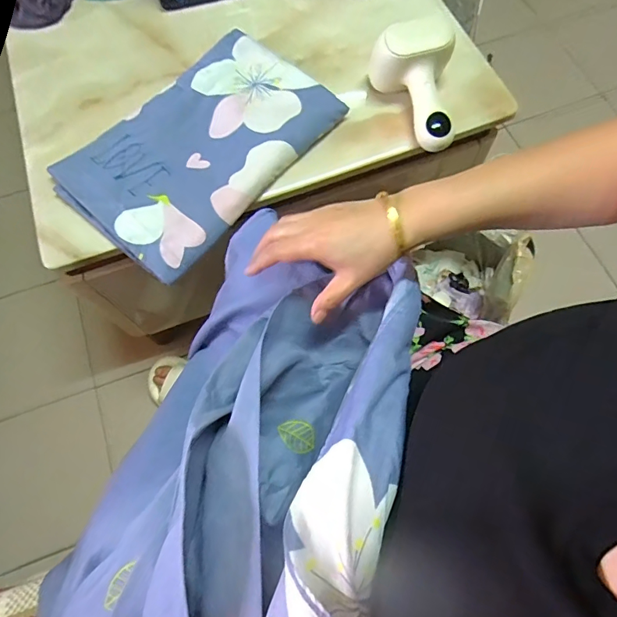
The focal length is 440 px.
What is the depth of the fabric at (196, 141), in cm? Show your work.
Opposite edges: (103, 236), (285, 60)
Physical size: about 37.8 cm
Size in the image = sqrt((285 - 103)^2 + (236 - 60)^2) = 253 px
Depth = focal length * physical size / size in the image = 440 * 37.8 / 253 = 65.7 cm
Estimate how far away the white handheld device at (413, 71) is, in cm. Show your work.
Opposite edges: (432, 15), (429, 152)
Physical size: about 19.9 cm
Size in the image = sqrt((432 - 429)^2 + (152 - 15)^2) = 137 px
Depth = focal length * physical size / size in the image = 440 * 19.9 / 137 = 63.9 cm
